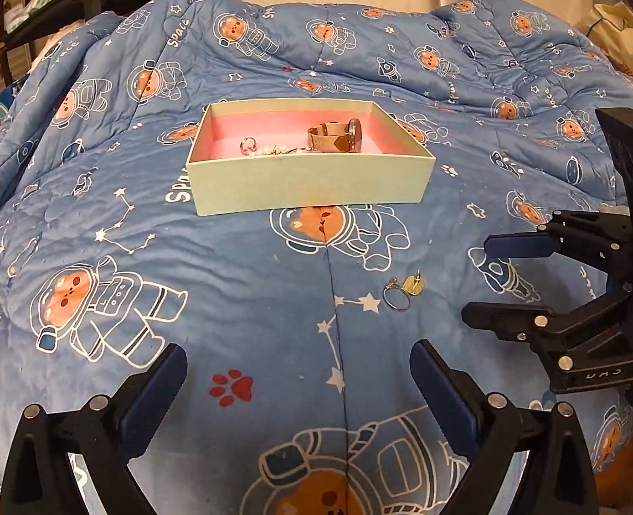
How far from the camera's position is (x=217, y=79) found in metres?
0.40

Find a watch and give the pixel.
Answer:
[339, 137]

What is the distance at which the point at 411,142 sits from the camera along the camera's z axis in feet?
0.78

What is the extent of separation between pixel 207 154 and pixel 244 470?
26.1 centimetres

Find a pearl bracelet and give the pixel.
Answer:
[273, 151]

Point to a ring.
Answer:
[249,144]

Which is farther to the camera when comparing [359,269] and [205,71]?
[205,71]

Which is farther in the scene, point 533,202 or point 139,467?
point 533,202

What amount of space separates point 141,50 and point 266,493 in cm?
55.0

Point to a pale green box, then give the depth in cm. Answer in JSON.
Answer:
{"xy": [309, 182], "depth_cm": 20.6}

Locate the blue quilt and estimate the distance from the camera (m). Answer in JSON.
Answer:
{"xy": [218, 276], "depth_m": 0.164}

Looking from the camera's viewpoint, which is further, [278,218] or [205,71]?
[205,71]

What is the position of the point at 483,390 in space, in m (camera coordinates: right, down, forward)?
(0.093, 0.072, 0.121)

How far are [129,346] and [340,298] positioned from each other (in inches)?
4.92

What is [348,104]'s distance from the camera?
0.30 meters

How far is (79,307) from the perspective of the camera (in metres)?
0.13

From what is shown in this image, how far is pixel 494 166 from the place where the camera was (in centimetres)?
31.3

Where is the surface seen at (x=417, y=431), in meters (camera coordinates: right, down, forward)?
(0.049, 0.081, 0.107)

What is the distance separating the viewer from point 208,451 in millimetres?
93

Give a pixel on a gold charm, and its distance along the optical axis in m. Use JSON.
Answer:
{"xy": [413, 285], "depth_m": 0.173}

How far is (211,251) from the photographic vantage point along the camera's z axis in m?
0.18

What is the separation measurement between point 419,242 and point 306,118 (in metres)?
0.20

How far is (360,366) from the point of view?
0.436ft
